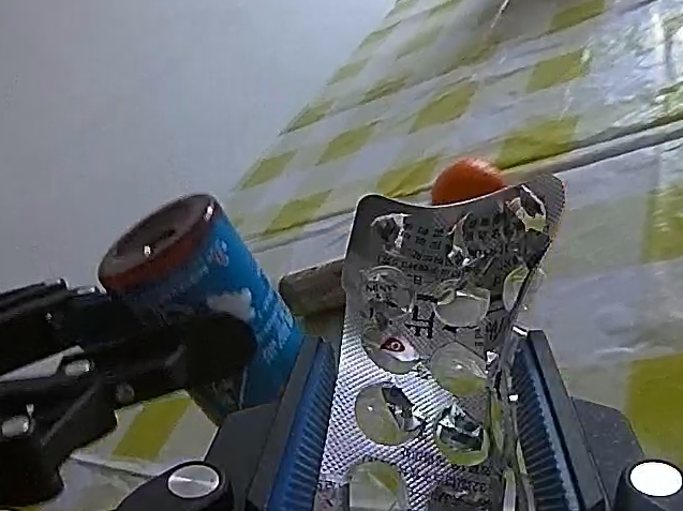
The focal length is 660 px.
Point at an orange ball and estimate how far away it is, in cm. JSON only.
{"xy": [465, 179], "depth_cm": 37.0}
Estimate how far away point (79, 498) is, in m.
0.360
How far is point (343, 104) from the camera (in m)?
0.745
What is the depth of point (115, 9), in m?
0.842
